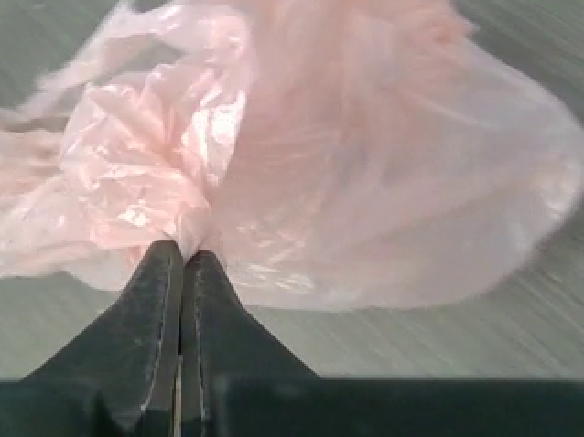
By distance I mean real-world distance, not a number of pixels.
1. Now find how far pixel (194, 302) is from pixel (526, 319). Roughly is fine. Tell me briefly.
Best guess: 12 inches.
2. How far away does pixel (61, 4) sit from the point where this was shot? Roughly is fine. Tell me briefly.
Close to 20 inches.
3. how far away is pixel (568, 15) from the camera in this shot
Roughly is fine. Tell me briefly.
I'd estimate 15 inches.
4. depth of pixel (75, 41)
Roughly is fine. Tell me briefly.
Depth: 20 inches.
